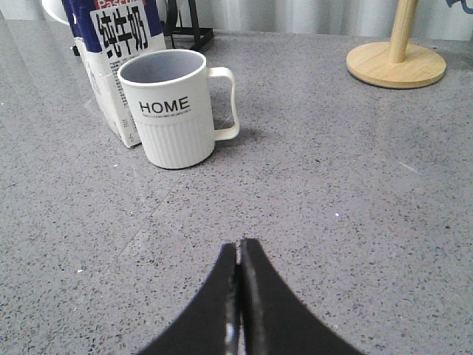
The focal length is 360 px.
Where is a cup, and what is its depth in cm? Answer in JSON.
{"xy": [165, 85], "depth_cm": 29.4}
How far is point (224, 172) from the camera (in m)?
0.354
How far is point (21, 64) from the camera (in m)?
0.667
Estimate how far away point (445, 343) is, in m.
0.210
